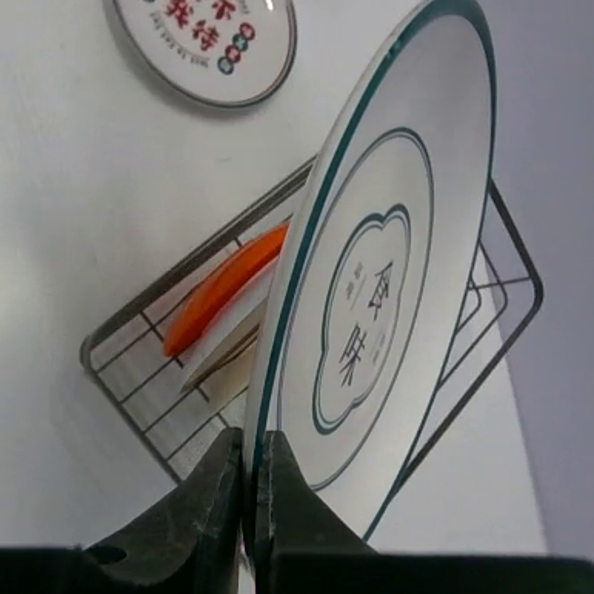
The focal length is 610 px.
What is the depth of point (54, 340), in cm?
46.7
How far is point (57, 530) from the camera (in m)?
0.46
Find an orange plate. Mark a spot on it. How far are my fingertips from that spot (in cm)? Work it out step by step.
Where the fingertips would meet: pixel (246, 449), depth ≈ 14.9 cm
Orange plate: pixel (237, 270), depth ≈ 40.3 cm
Forward = object depth - fingertip depth = 40.3 - 14.9 = 25.4 cm
Right of the fingertips ≈ -1.6 cm
Down from the fingertips ≈ -8.5 cm
Distance = √(forward² + right² + down²) = √(25.4² + (-1.6)² + (-8.5)²) = 26.8 cm
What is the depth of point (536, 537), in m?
0.75
